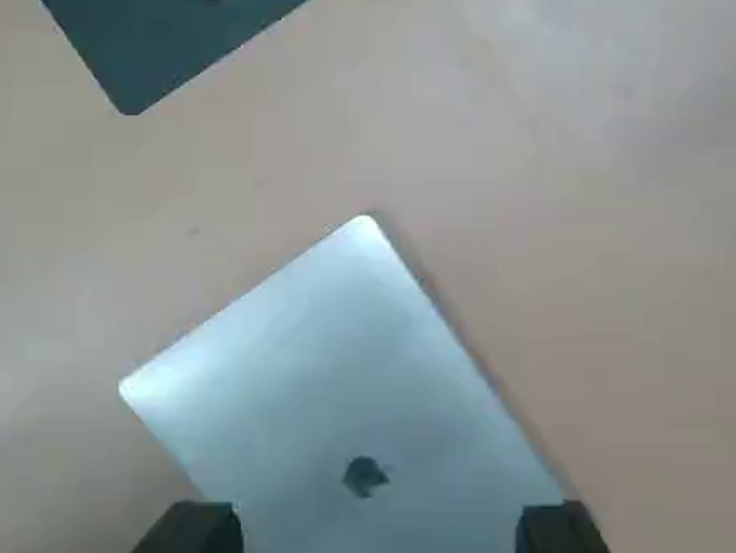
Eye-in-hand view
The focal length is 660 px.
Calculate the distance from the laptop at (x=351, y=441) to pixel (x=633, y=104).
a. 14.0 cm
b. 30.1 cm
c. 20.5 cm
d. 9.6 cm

b

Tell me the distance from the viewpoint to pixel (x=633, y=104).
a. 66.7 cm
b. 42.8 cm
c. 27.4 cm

b

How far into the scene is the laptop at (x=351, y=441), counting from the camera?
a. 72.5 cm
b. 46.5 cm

b

